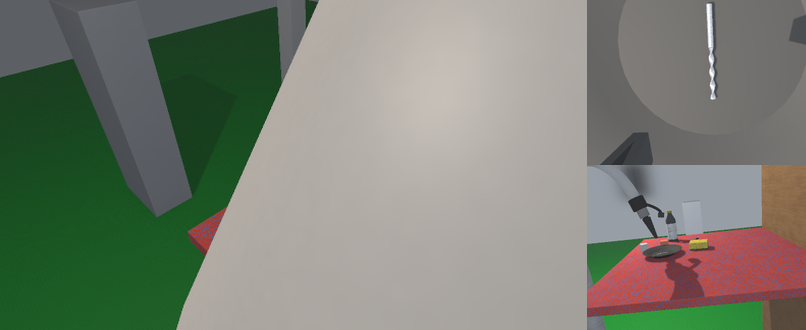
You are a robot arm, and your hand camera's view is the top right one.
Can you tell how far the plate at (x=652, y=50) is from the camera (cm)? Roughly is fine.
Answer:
Roughly 18 cm from the viewpoint.
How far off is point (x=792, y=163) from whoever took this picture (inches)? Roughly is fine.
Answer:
I'd estimate 7 in.
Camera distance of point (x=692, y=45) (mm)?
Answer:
Looks like 181 mm.
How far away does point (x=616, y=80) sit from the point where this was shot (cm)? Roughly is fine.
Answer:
It's roughly 18 cm from the lens.
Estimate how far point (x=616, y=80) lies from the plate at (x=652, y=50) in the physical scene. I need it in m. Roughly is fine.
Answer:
Around 0.03 m, point to point.
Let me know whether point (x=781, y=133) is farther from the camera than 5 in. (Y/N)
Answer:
Y
